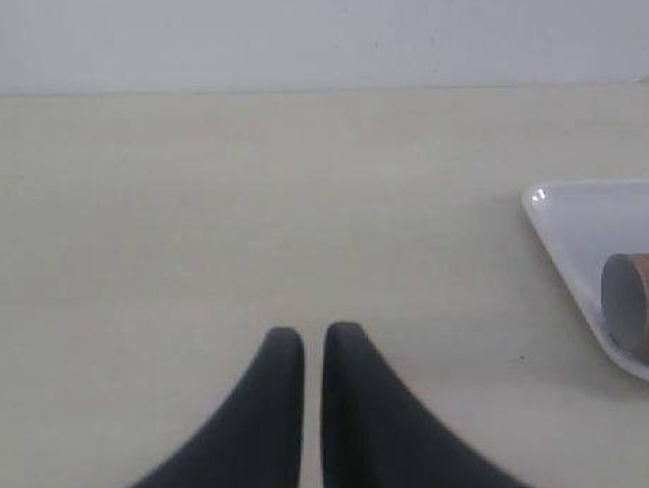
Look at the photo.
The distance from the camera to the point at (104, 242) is 46.6 cm.
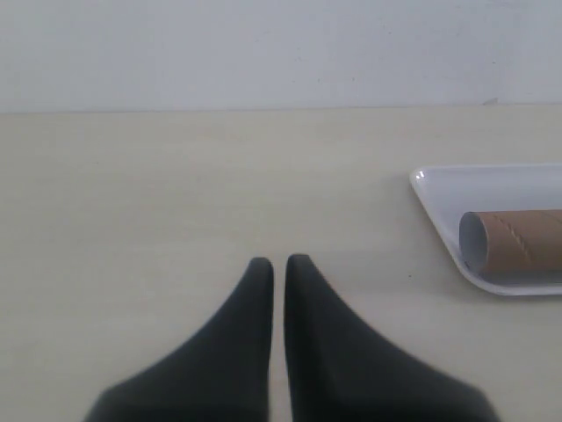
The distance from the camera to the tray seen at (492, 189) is 48.2 cm.
